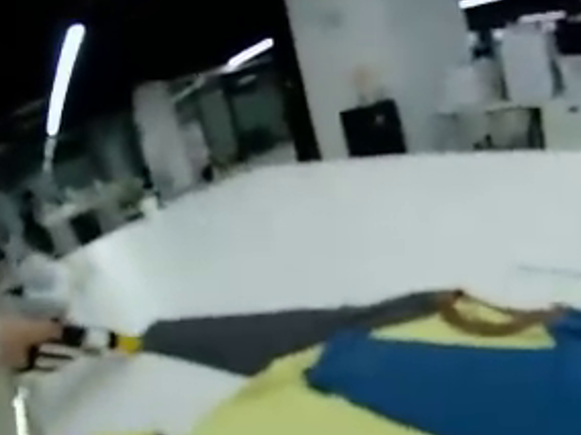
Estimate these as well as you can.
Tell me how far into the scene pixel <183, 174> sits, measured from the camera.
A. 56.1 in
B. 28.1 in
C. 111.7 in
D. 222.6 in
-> D. 222.6 in
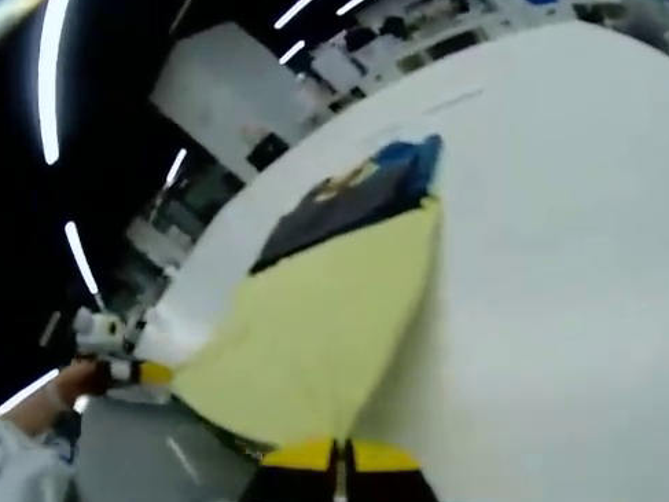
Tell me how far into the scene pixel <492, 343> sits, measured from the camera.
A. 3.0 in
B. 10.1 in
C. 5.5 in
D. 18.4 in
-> C. 5.5 in
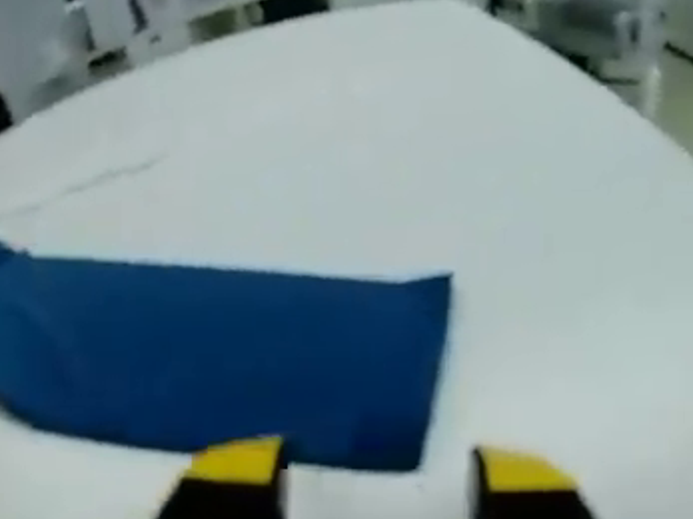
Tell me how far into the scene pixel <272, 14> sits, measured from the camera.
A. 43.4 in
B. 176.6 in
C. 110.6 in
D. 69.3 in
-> C. 110.6 in
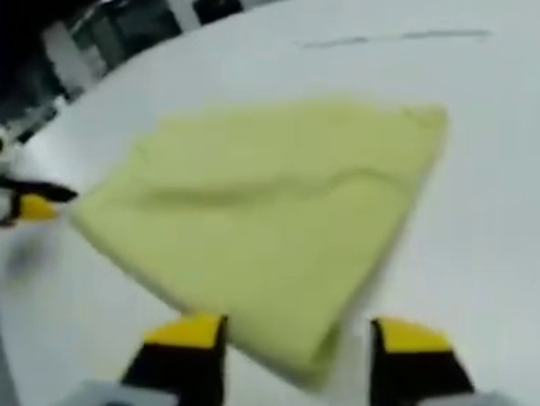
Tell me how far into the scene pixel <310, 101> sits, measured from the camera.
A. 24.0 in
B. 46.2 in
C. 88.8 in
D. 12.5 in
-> D. 12.5 in
